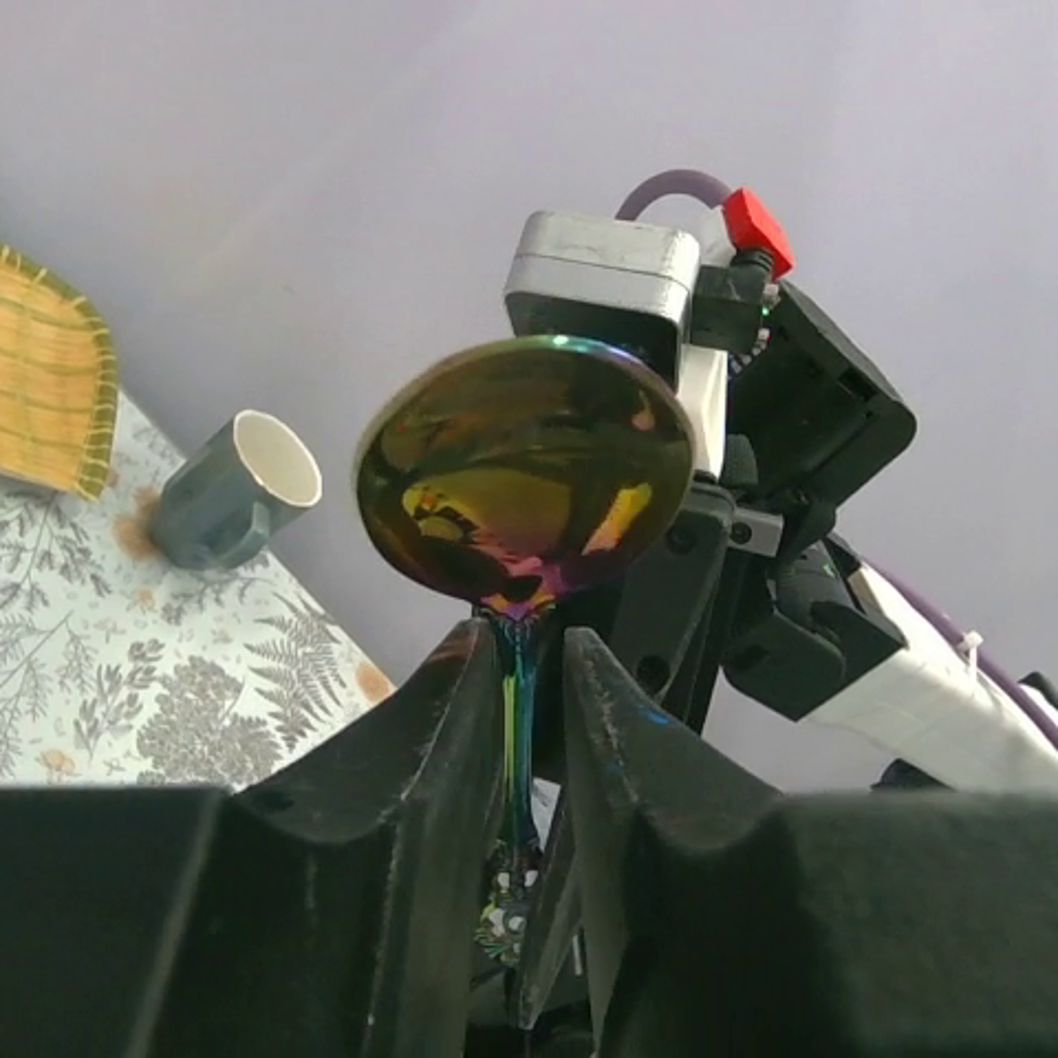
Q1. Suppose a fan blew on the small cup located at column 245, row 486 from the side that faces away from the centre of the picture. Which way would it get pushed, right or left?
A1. Right

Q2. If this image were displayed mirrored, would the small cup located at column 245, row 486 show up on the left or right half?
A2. Right

